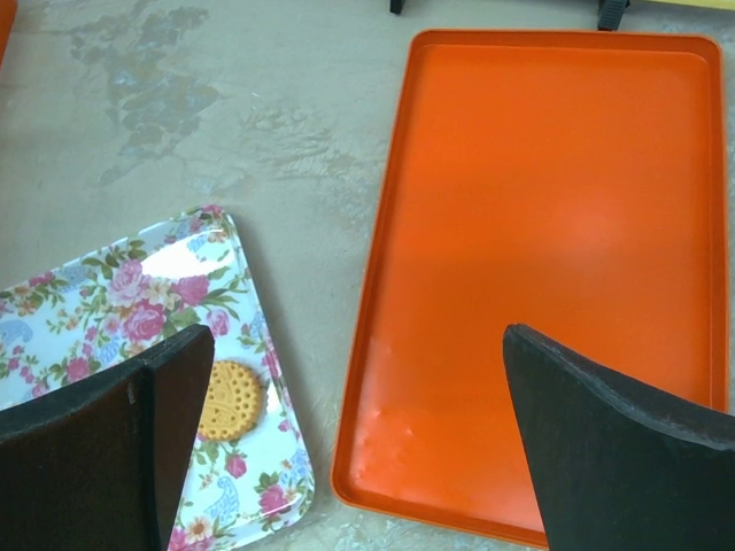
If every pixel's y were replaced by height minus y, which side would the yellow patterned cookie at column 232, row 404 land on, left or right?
Left
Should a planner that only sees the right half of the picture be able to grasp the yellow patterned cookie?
No
